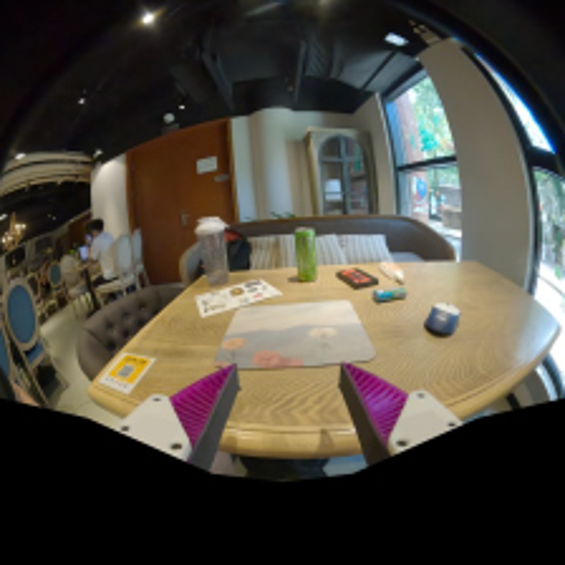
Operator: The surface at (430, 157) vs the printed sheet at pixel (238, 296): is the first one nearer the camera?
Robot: No
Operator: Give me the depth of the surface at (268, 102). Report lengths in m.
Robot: Around 2.451 metres
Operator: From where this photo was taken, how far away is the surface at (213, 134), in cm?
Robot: Around 265.9 centimetres
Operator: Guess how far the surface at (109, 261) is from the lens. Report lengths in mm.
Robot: Around 1998 millimetres
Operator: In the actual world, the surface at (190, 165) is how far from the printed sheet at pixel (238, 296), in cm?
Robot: Around 310.8 centimetres
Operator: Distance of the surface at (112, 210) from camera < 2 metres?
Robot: No
